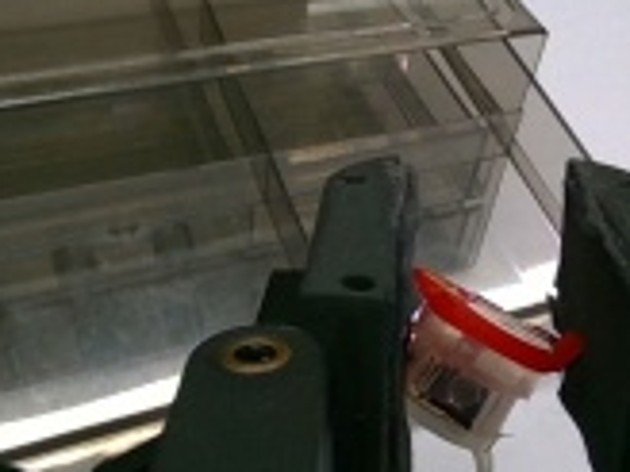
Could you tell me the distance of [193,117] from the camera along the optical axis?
20.7 centimetres

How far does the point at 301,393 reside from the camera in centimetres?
7.0

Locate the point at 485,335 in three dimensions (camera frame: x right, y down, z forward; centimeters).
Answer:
(1.9, 1.1, 9.2)

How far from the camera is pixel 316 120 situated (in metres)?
0.214

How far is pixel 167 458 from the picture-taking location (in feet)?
0.207

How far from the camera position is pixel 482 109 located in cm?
22.4

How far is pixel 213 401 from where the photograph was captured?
69mm

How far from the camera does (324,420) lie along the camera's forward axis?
67 mm

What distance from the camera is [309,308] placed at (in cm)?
8.0

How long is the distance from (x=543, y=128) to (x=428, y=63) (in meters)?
0.035

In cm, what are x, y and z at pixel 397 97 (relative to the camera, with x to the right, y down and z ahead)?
(2.2, -3.6, 21.9)

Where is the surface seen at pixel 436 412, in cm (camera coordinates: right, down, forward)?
(1.4, 2.0, 9.5)

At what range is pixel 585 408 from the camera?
0.093 metres
